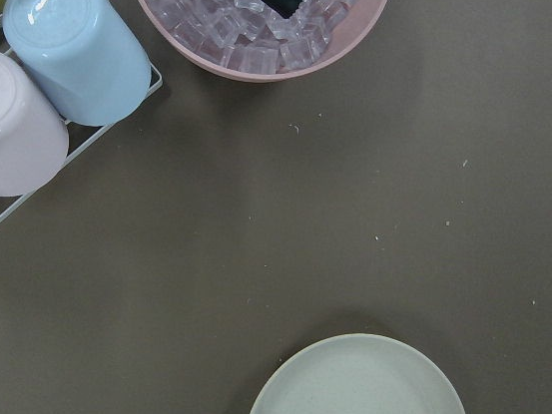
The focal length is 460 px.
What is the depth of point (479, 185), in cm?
43.9
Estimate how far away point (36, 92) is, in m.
0.268
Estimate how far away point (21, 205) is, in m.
0.395
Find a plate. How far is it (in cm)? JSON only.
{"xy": [350, 374], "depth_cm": 41.2}
